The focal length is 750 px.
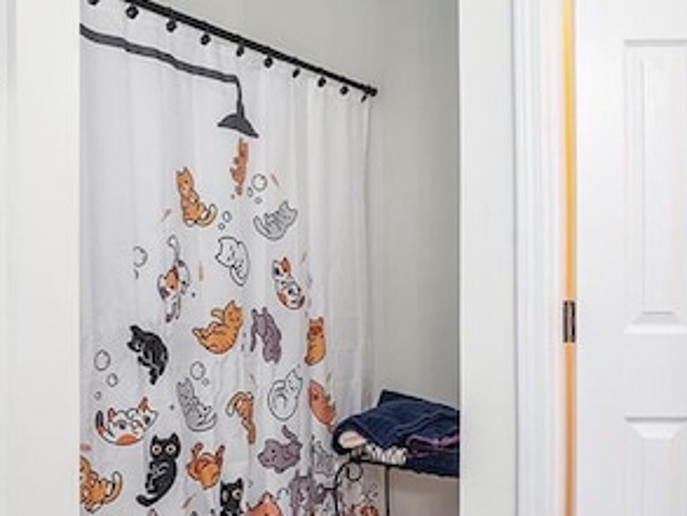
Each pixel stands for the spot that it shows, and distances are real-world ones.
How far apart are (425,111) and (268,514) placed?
4.85 feet

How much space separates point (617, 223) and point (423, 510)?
1.50 m

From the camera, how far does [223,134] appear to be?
215 cm

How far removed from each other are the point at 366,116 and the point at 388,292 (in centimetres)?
64

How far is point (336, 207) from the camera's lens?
2.56 m

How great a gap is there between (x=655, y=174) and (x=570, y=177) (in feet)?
0.55

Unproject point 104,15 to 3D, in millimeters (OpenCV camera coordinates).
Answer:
(-568, -571, 1858)

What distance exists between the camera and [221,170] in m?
2.14

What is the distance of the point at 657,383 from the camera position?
1.50 metres

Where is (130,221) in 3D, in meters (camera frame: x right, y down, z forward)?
(-0.53, -0.08, 1.88)

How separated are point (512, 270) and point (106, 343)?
970mm

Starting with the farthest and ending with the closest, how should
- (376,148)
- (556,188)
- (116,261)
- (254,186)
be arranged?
1. (376,148)
2. (254,186)
3. (116,261)
4. (556,188)

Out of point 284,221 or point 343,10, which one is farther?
point 343,10

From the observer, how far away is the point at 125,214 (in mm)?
1870

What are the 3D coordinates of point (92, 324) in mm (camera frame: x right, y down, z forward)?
(-592, 162, 1771)

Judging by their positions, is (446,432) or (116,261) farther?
(446,432)

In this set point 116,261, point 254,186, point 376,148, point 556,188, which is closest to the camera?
point 556,188

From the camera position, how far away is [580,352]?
60.0 inches

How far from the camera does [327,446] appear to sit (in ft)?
7.98

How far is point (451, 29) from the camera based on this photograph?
2651 millimetres

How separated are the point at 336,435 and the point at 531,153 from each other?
1239 millimetres

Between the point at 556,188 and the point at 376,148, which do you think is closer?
the point at 556,188

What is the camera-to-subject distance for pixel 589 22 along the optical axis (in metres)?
1.57
